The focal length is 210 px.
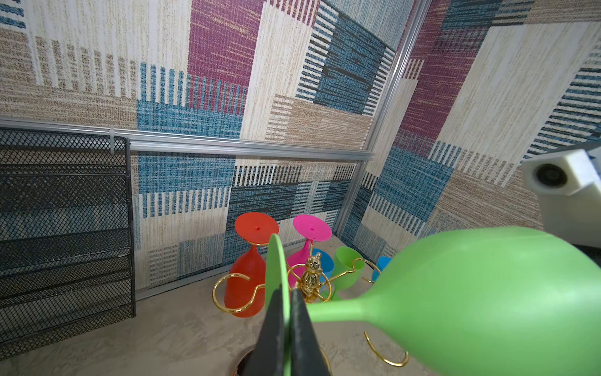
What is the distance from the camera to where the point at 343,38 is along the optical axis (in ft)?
1.896

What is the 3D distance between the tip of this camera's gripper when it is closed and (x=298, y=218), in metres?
0.316

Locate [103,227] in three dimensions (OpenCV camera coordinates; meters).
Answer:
(-0.379, 0.087, 0.433)

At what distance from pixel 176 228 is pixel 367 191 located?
727 millimetres

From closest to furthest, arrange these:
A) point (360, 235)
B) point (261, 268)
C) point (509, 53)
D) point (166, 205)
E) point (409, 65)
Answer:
point (261, 268)
point (166, 205)
point (509, 53)
point (409, 65)
point (360, 235)

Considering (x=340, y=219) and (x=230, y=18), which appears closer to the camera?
(x=230, y=18)

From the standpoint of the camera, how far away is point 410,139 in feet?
2.473

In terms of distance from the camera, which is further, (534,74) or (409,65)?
(409,65)

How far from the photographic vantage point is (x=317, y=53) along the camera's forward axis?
55.2cm

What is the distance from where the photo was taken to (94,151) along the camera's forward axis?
346mm

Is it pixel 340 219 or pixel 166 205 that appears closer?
pixel 166 205

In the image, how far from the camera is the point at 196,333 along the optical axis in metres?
0.479

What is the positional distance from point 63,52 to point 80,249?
0.328 metres

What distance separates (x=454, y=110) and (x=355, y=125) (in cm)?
29.6

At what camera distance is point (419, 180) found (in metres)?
0.738

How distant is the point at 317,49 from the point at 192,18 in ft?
1.000

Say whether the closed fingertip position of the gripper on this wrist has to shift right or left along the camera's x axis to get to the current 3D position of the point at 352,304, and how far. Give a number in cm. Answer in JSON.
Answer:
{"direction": "right", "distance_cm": 3.5}

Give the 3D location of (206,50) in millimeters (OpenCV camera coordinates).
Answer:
(-159, -239, 410)

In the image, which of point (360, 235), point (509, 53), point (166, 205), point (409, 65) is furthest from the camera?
point (360, 235)

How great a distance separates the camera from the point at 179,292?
1.814 feet

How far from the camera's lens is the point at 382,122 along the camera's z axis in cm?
82.4

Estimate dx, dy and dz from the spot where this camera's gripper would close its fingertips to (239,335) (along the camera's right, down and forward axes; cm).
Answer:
(-11.5, 28.9, 40.5)

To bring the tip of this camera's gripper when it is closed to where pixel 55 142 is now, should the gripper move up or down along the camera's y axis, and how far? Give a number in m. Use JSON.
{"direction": "up", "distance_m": 0.106}

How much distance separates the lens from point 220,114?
483 mm

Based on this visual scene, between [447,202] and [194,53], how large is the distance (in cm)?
79.8

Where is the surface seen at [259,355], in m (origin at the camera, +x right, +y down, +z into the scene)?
(-0.009, 0.048, 0.062)

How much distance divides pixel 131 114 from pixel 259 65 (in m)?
0.276
